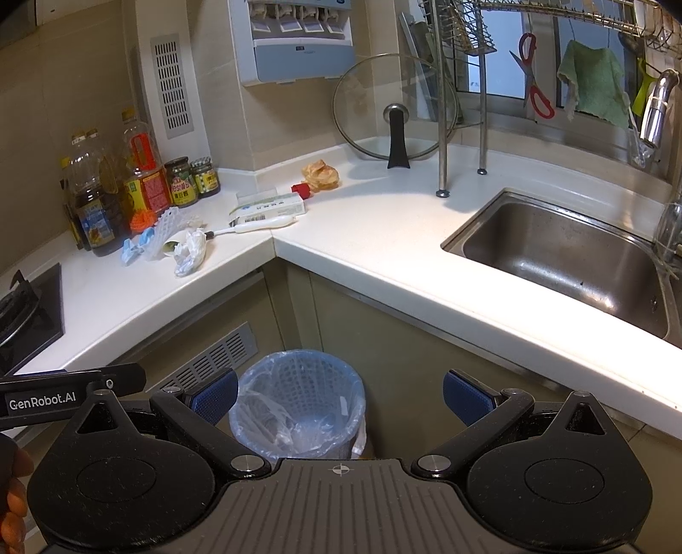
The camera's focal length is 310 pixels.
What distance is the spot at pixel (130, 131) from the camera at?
0.55 m
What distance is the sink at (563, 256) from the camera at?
0.60 m
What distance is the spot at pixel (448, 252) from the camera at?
0.46 m
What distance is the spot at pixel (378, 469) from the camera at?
0.06 m
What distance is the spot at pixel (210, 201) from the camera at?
0.74 m
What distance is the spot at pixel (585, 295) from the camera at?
0.57 m
